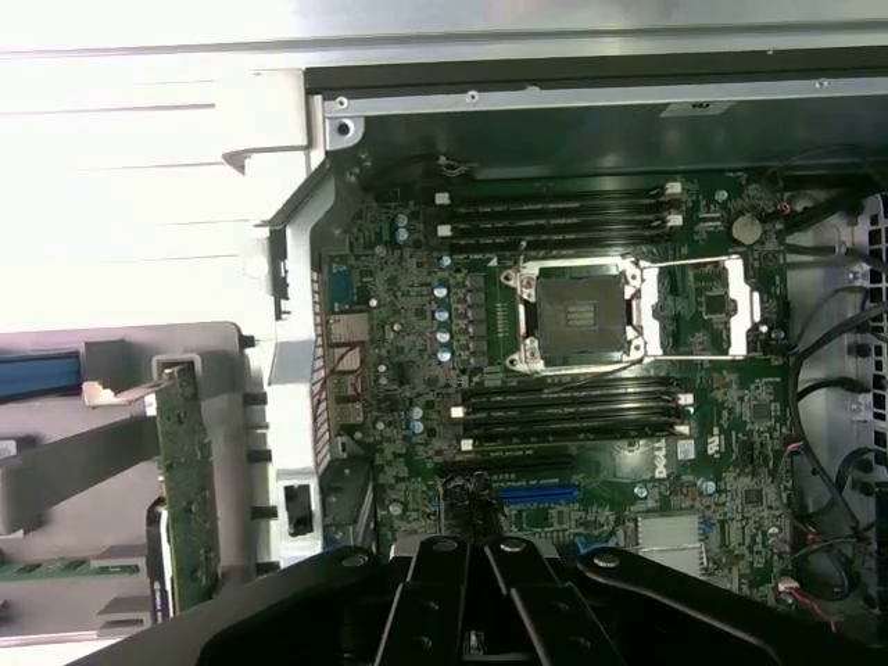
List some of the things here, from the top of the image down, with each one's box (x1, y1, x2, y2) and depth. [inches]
1. green motherboard: [322, 172, 789, 602]; 14.2 in
2. black cable: [785, 185, 884, 234]; 14.5 in
3. black memory slot: [452, 189, 659, 214]; 14.0 in
4. black memory slot: [451, 218, 663, 239]; 14.1 in
5. black memory slot: [450, 229, 666, 255]; 14.1 in
6. black cable: [785, 244, 888, 275]; 14.8 in
7. metal CPU socket: [536, 275, 627, 358]; 14.2 in
8. black cable: [788, 302, 888, 534]; 12.9 in
9. blue plastic part: [0, 351, 82, 402]; 11.2 in
10. black memory slot: [462, 376, 683, 401]; 14.2 in
11. black cable: [798, 377, 870, 401]; 14.9 in
12. black memory slot: [463, 387, 674, 413]; 14.2 in
13. black memory slot: [462, 400, 678, 427]; 14.2 in
14. black memory slot: [463, 409, 680, 437]; 14.2 in
15. black memory slot: [473, 425, 674, 450]; 14.1 in
16. black memory slot: [436, 454, 574, 477]; 14.2 in
17. blue plastic part: [498, 484, 580, 506]; 14.3 in

